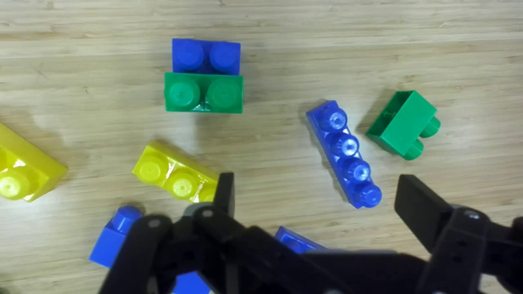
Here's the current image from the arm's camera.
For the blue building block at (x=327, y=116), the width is 35 millimeters.
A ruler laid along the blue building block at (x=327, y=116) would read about 128 millimeters.
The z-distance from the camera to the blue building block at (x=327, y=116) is 306 millimeters.
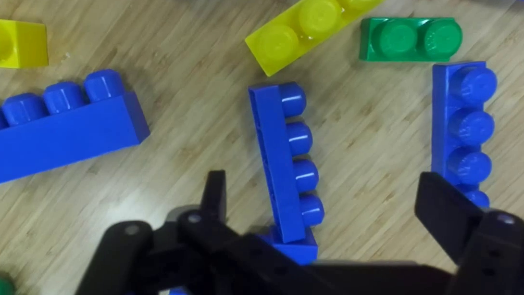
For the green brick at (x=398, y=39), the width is 30 millimeters.
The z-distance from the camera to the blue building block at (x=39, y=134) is 250 millimeters.
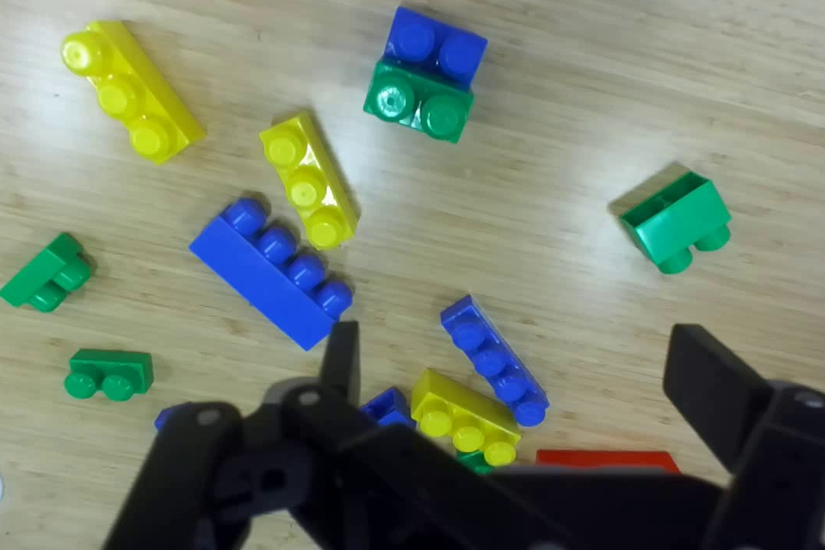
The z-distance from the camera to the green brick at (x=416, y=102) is 340 millimeters.
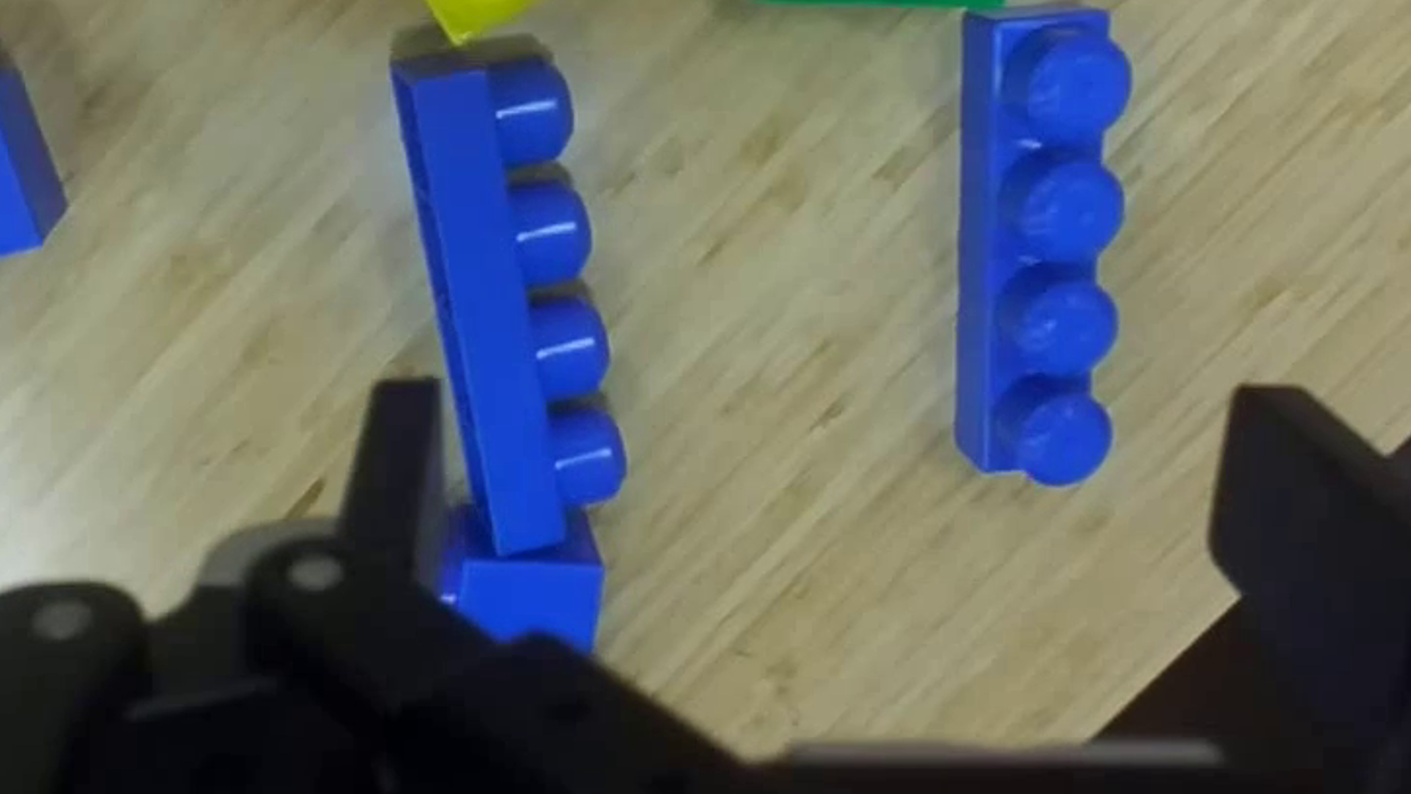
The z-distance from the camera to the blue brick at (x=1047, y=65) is 336 millimeters.
